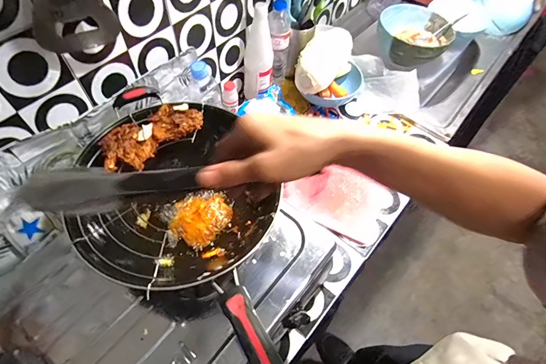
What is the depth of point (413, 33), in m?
0.85
